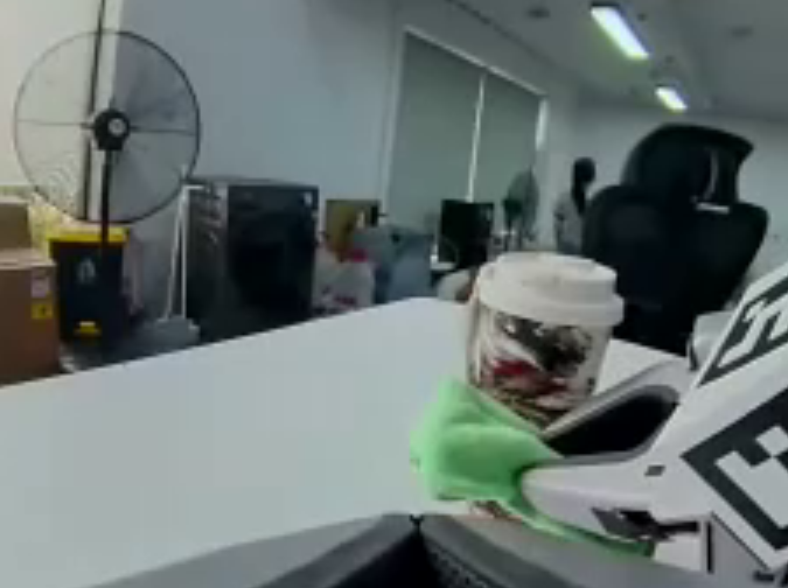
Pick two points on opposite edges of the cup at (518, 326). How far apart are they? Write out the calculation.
Physical span ≈ 8.6 cm
Edge pixels: (467, 309), (603, 356)
Span in the image = sqrt((603 - 467)^2 + (356 - 309)^2) = 144 px
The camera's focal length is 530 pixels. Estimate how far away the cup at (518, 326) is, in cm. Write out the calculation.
Depth = focal length * physical span / span in the image = 530 * 8.6 / 144 = 31.7 cm
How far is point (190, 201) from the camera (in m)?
2.569
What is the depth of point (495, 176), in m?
5.975
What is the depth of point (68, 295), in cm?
232.7
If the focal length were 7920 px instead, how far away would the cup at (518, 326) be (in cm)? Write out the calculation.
Depth = focal length * physical span / span in the image = 7920 * 8.6 / 144 = 473.0 cm
